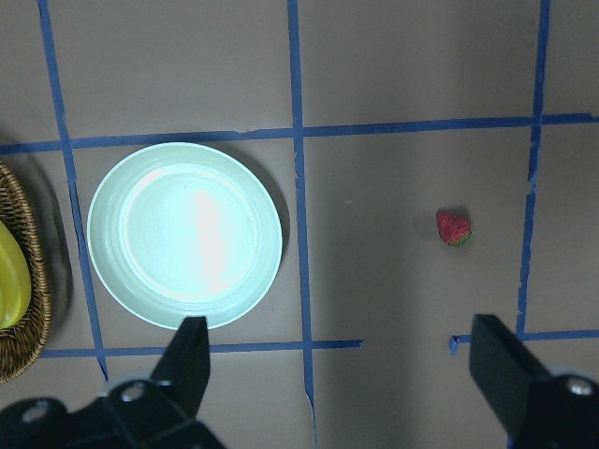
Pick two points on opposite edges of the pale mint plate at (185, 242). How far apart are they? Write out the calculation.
Physical size ≈ 19.8 cm
Edge pixels: (87, 235), (281, 235)
Apparent size = 281 - 87 = 194 px
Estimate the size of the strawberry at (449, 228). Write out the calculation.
Physical size ≈ 3.3 cm
Edge pixels: (437, 226), (471, 234)
Apparent size = sqrt((471 - 437)^2 + (234 - 226)^2) = 35 px
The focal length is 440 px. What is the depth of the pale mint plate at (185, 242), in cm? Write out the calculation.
Distance = focal length * physical size / apparent size = 440 * 19.8 / 194 = 44.9 cm
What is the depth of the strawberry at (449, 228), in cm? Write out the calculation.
Distance = focal length * physical size / apparent size = 440 * 3.3 / 35 = 41.5 cm
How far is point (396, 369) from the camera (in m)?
0.501
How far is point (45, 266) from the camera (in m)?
0.475
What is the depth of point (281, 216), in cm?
46.1
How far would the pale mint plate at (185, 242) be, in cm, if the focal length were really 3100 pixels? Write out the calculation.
Distance = focal length * physical size / apparent size = 3100 * 19.8 / 194 = 316.4 cm
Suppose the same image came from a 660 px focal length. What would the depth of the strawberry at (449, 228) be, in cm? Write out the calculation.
Distance = focal length * physical size / apparent size = 660 * 3.3 / 35 = 62.2 cm
